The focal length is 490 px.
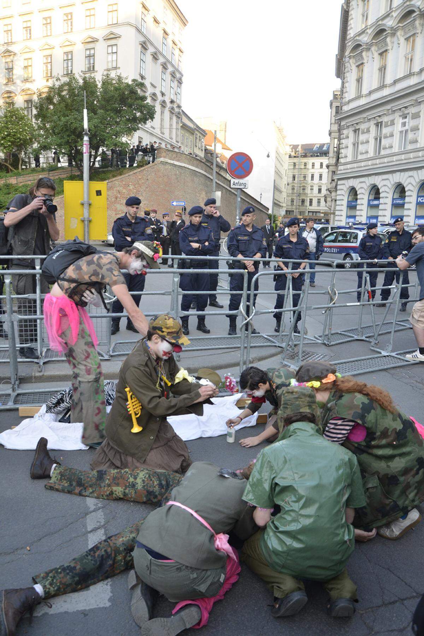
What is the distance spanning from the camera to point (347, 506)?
8.78 feet

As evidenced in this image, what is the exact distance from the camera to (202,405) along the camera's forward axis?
12.2 ft

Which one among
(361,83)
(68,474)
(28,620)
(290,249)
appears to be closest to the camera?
(28,620)

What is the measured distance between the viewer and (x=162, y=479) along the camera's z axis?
332 cm

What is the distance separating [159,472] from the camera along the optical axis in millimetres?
3359

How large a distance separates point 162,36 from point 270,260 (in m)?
54.6

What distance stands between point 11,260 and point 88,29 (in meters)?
49.4

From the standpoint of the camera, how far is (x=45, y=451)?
149 inches

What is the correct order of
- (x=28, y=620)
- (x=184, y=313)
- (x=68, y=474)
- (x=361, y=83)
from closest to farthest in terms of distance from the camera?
(x=28, y=620)
(x=68, y=474)
(x=184, y=313)
(x=361, y=83)

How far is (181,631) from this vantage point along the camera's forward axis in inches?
93.5

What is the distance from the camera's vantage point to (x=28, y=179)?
109 ft

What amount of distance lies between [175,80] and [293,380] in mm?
60868

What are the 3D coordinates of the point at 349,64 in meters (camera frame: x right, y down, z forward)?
(10.35, -19.09, 37.03)

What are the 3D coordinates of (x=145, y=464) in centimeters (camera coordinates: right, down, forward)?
(-49, 108, 363)

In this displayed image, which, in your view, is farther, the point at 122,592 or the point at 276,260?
the point at 276,260

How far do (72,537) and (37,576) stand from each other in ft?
1.67

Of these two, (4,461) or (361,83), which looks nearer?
(4,461)

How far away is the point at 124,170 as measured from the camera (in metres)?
32.9

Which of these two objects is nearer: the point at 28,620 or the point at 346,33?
the point at 28,620

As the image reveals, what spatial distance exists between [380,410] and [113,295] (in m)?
4.06

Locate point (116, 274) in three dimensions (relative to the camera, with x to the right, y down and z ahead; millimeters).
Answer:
(-741, -336, 3818)

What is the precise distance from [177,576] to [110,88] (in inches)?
1268

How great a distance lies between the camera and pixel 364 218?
35.4 meters
